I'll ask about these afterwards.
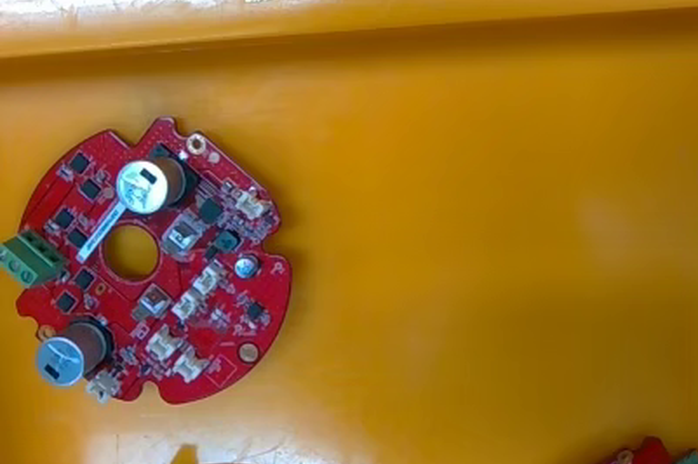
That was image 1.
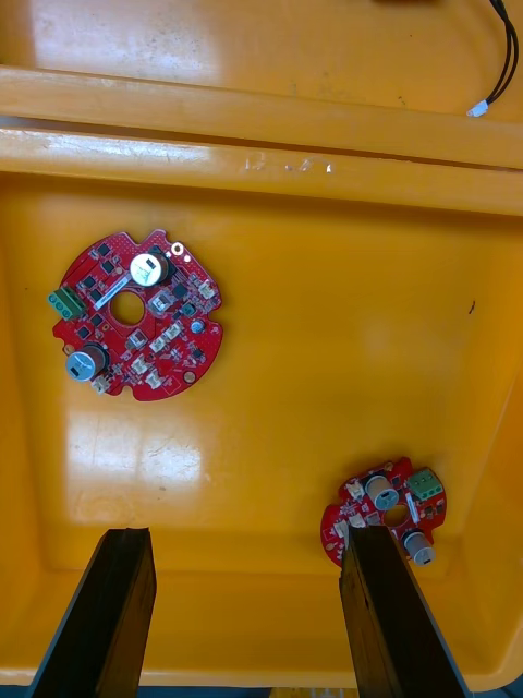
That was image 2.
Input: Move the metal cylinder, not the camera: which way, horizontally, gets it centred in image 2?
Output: Left
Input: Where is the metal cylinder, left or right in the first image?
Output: Left
